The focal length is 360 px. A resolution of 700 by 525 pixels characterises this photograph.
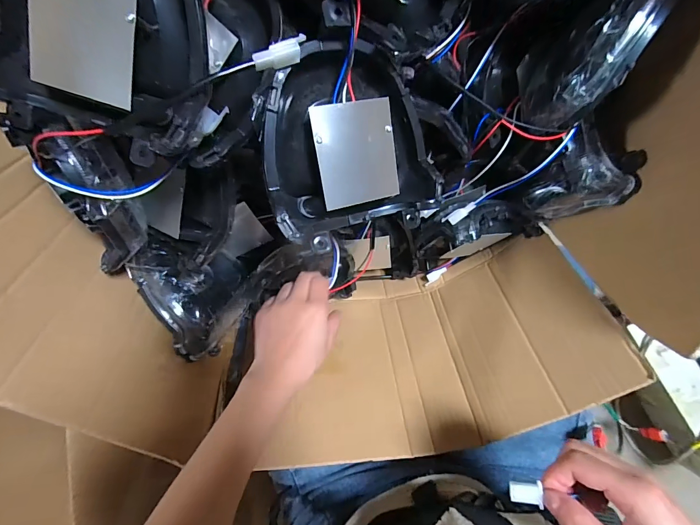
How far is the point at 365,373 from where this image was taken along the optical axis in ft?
1.464

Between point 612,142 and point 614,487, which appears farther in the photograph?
point 612,142

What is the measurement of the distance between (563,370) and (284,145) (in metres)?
0.341

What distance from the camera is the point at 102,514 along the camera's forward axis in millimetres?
354

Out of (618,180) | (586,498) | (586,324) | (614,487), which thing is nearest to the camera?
(614,487)

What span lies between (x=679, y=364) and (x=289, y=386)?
2.112 feet

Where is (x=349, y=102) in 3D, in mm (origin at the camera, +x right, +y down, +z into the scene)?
(0, -111, 251)

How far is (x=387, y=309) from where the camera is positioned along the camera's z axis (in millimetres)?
516

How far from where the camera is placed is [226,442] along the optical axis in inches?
11.25

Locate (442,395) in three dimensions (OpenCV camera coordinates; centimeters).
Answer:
(10.7, 15.3, 41.7)

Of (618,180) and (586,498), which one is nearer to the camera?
(586,498)

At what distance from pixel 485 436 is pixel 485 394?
4.4cm

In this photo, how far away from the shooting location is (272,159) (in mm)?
251

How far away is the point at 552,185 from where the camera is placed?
388 mm

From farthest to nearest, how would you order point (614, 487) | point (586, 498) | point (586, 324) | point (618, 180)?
point (586, 324), point (618, 180), point (586, 498), point (614, 487)

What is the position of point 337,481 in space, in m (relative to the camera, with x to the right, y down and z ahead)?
(-0.014, 0.255, 0.421)

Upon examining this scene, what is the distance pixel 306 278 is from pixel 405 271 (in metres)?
0.206

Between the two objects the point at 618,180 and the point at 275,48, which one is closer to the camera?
the point at 275,48

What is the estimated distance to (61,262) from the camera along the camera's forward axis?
1.091ft

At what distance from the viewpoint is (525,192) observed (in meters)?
0.410

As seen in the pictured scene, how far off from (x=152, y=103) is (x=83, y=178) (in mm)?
80

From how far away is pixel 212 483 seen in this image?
270 mm

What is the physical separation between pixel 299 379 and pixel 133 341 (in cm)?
17.1
